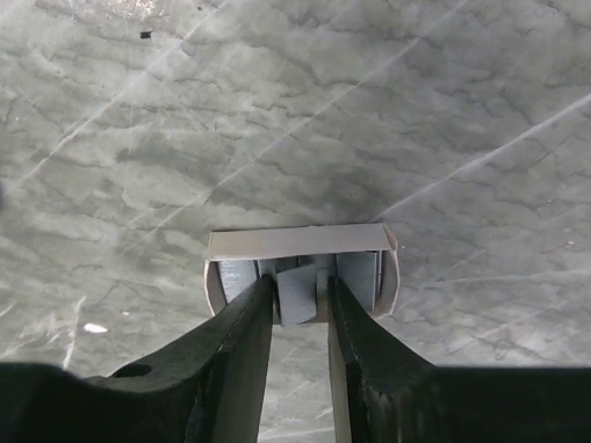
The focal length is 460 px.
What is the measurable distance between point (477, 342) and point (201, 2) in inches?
6.08

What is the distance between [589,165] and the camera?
13.0cm

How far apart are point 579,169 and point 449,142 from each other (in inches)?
1.65

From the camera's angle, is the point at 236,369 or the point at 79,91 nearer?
the point at 236,369

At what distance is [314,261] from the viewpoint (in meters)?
0.143

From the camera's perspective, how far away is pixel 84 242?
0.148 m

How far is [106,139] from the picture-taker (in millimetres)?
126

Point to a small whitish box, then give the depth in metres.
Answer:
(300,238), 0.141 metres

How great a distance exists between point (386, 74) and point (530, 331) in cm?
12.1

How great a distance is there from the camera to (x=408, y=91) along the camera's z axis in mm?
118

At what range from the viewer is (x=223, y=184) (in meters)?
0.135

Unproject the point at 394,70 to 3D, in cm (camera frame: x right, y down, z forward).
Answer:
(2.5, -3.8, 11.4)

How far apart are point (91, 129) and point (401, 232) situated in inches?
3.74

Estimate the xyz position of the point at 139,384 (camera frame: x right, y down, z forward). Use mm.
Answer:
(-22, 23, 64)

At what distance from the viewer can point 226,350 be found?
0.282 feet

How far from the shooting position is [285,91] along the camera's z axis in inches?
4.64

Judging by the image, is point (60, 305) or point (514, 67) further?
point (60, 305)

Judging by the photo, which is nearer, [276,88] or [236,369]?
[236,369]

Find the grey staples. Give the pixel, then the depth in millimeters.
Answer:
[301, 302], 149 millimeters
